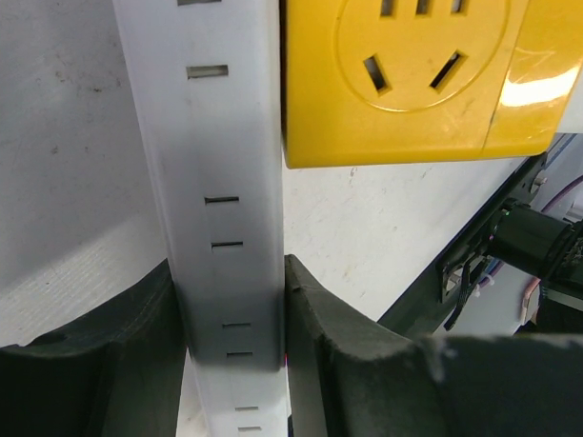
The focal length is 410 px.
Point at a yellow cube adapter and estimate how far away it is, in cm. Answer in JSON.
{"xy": [432, 63], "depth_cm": 8.2}
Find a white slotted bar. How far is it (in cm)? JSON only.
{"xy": [203, 39], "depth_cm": 7.8}
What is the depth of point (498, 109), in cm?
8.7
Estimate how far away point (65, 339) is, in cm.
7.2
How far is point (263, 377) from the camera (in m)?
0.131
